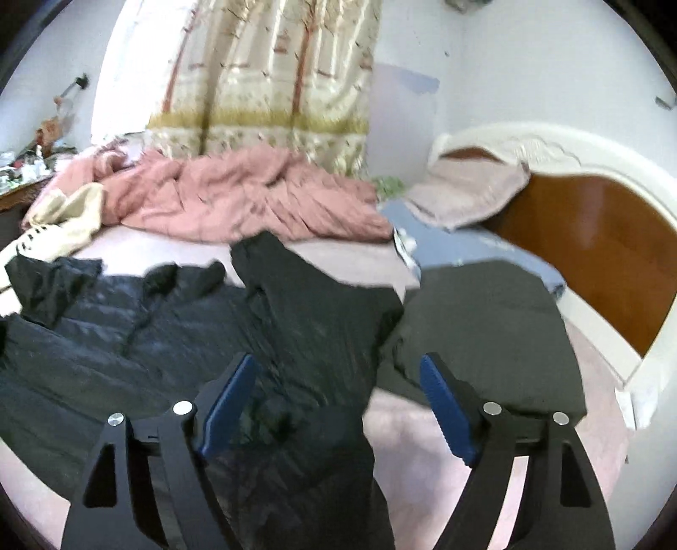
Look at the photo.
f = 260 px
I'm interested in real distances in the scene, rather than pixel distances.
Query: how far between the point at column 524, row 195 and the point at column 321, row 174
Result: 73.1 centimeters
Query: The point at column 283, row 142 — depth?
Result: 112.4 centimeters
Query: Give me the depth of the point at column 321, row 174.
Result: 89.2 centimeters
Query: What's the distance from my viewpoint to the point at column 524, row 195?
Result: 66.8 centimeters
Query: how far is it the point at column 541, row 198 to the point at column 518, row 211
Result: 10.9 centimeters
